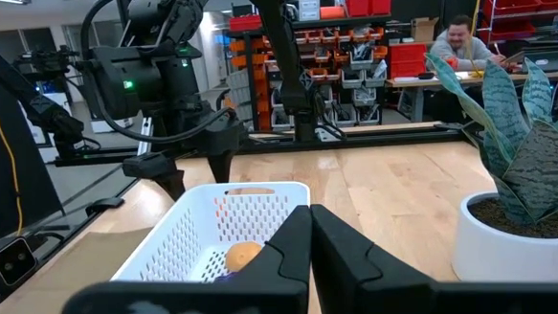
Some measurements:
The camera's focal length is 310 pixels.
<question>Find the depth of point column 234, row 77. [centimetres]</question>
<answer>252.7 centimetres</answer>
<question>How far does the camera sit from point column 181, row 60 (centimetres)?</question>
<answer>37.5 centimetres</answer>
<question>Which of point column 202, row 218 or point column 363, row 30 is the shorter distance from the camera?</question>
<answer>point column 202, row 218</answer>
<question>In three-dimensional space, how far apart are point column 489, row 186 and point column 234, row 77 (centimetres)?</question>
<answer>225.8 centimetres</answer>
<question>what depth is point column 489, row 186 at
[centimetres]</question>
<answer>49.4 centimetres</answer>
